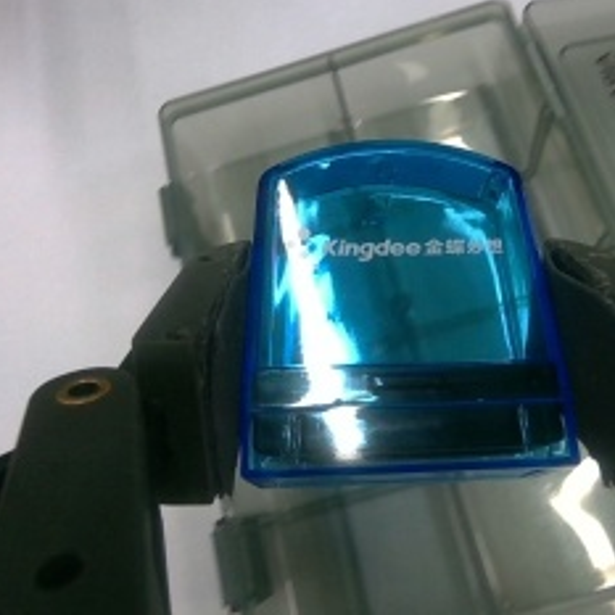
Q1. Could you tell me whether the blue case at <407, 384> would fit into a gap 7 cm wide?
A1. yes

